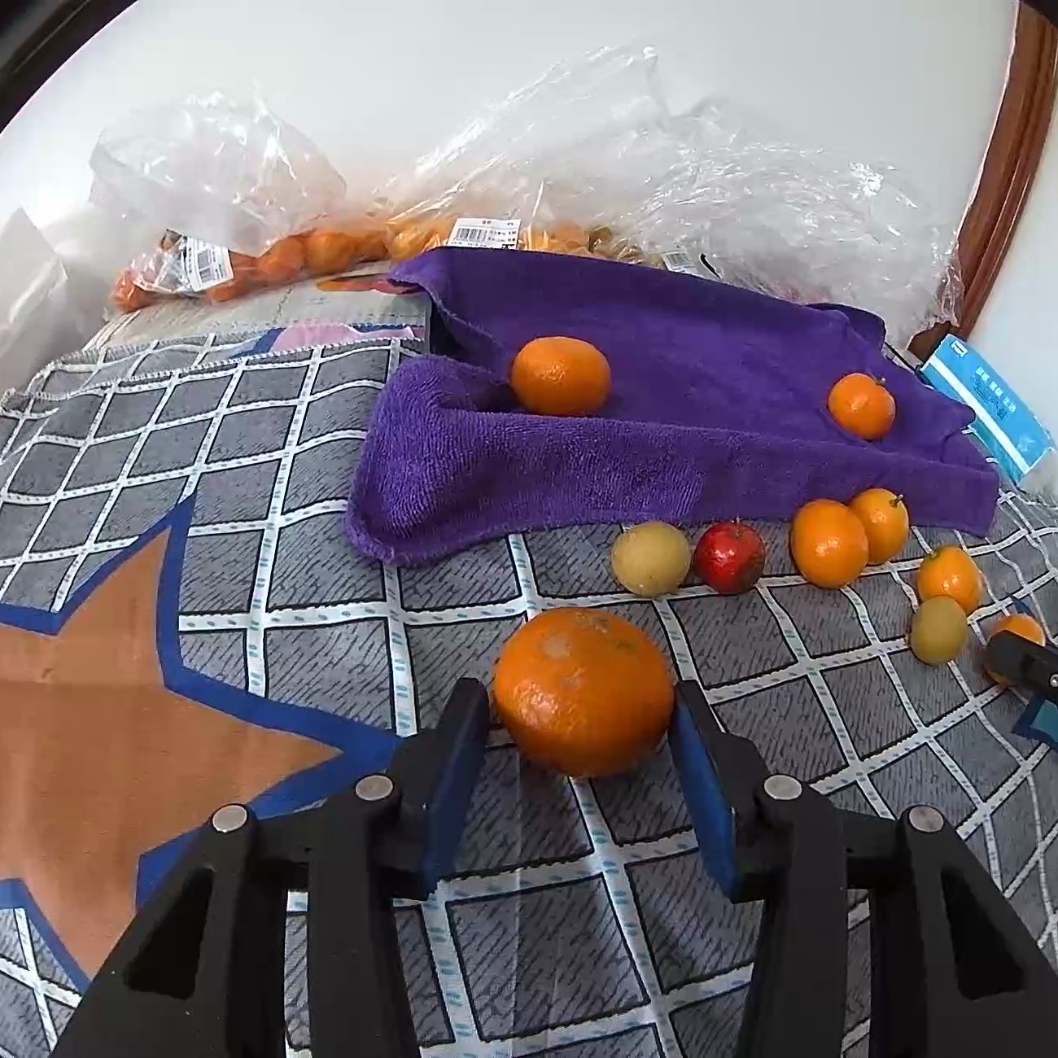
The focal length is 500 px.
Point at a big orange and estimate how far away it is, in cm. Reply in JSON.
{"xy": [583, 691], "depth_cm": 9.8}
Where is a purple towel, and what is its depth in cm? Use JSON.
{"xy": [666, 456], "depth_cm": 16.0}
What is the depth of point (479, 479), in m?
0.144
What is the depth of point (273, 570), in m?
0.131
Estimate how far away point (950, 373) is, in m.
0.352
